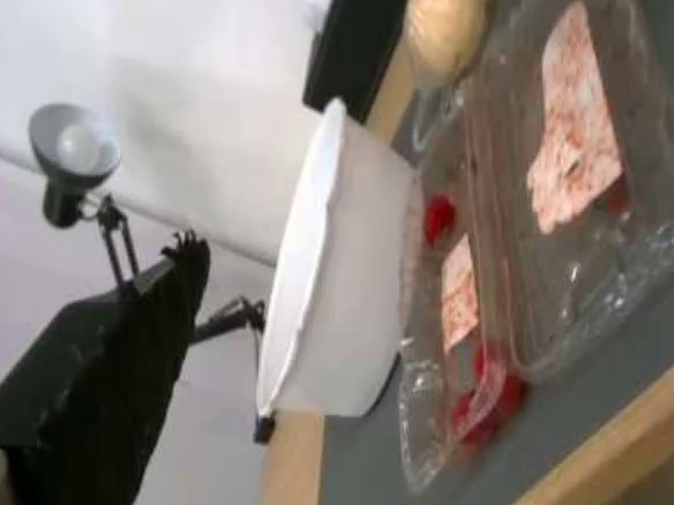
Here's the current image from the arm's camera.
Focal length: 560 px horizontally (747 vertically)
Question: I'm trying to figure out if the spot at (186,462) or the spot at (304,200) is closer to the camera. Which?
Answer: spot at (304,200)

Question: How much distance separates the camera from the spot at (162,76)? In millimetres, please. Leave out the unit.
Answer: 1014

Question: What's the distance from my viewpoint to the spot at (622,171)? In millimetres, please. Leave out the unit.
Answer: 233

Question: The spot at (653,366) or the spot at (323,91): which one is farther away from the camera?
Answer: spot at (323,91)

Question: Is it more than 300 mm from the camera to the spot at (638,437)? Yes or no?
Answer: No.

